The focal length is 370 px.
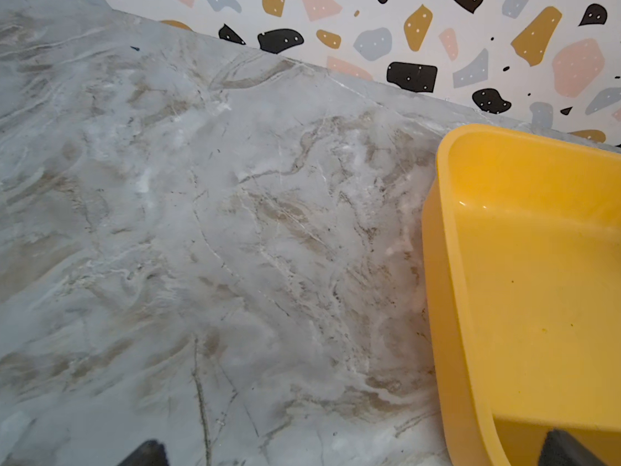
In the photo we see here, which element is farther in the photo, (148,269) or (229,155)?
(229,155)

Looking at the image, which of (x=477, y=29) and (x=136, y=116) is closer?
(x=136, y=116)

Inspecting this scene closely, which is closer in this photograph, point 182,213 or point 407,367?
point 407,367

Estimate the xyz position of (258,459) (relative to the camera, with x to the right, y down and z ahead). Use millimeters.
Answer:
(-27, 115, 201)

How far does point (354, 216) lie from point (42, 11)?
0.336 meters

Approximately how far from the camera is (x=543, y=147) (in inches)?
10.89

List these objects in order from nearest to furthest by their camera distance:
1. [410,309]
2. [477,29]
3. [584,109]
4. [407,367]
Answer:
[407,367]
[410,309]
[477,29]
[584,109]

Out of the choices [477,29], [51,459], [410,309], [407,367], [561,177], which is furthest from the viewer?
[477,29]

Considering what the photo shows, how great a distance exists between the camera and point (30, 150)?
289mm

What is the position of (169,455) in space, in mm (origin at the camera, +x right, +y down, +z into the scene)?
(-72, 109, 198)

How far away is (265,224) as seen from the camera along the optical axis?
0.926 feet

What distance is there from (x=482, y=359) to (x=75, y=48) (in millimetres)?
410

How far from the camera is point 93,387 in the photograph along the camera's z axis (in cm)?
21.2

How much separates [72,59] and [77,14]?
0.062 metres

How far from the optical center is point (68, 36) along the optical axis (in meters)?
0.358

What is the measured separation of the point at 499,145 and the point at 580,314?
5.49 inches

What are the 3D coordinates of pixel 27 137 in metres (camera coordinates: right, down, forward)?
(-0.202, -0.064, 0.294)

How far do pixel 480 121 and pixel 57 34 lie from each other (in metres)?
0.412

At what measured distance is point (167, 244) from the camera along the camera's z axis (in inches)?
10.35

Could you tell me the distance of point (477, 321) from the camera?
254 millimetres

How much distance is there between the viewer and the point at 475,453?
163mm

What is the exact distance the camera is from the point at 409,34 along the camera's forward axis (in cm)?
37.5

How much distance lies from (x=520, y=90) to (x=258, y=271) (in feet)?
1.173
